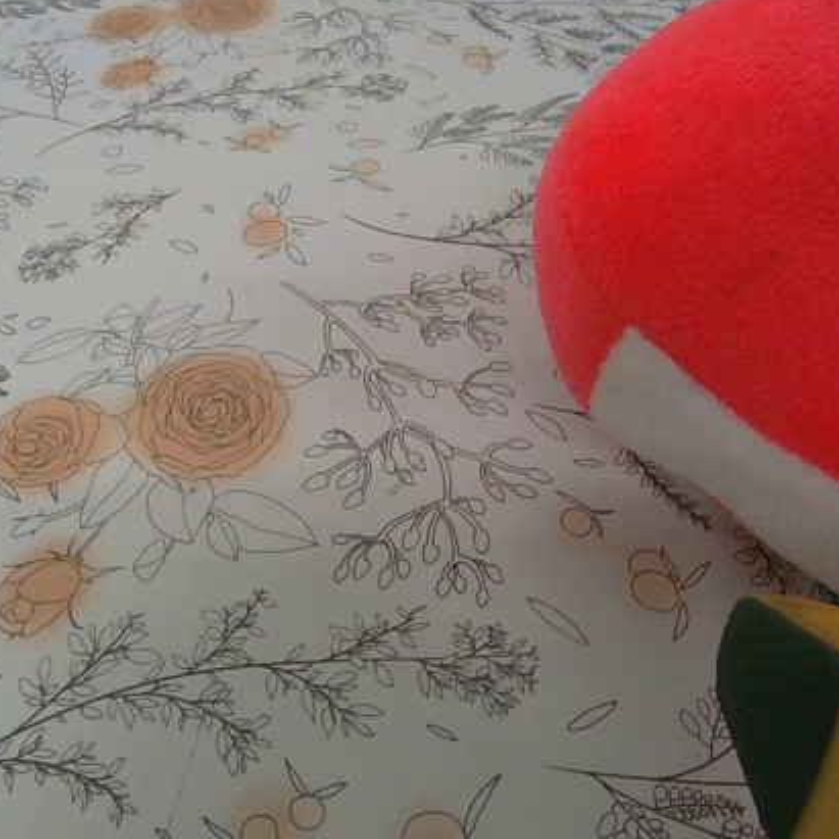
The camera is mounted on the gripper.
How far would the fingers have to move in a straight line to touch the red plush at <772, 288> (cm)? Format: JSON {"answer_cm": 8.1}
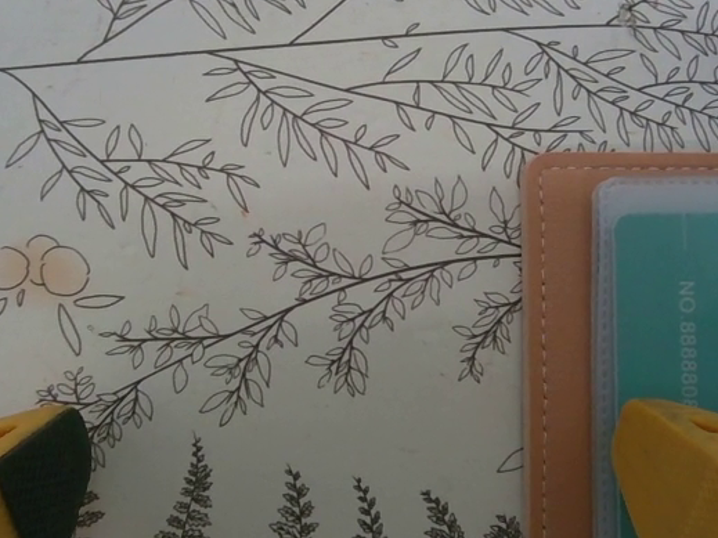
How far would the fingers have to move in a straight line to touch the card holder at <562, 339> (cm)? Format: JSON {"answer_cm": 4.4}
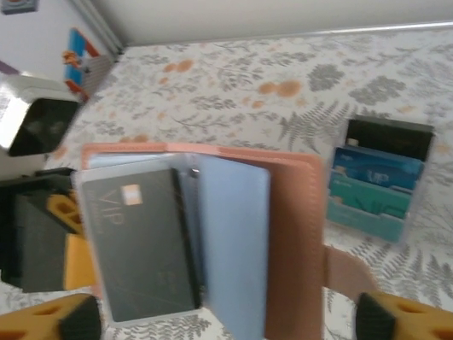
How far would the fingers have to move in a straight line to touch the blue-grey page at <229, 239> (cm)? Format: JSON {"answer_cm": 7.3}
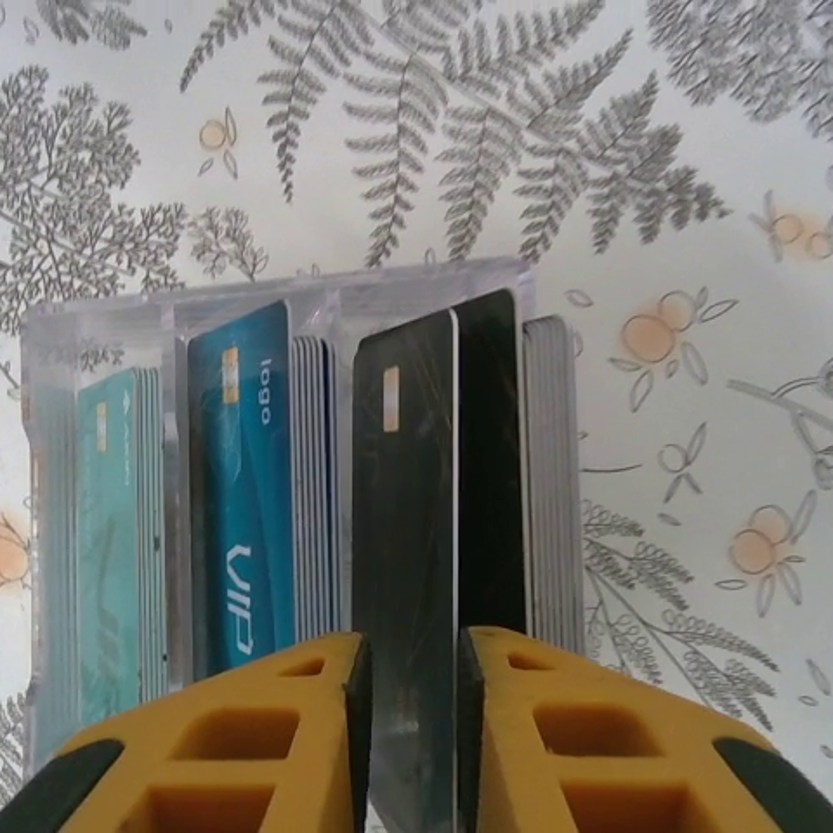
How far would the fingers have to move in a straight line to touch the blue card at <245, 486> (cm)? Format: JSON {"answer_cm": 5.1}
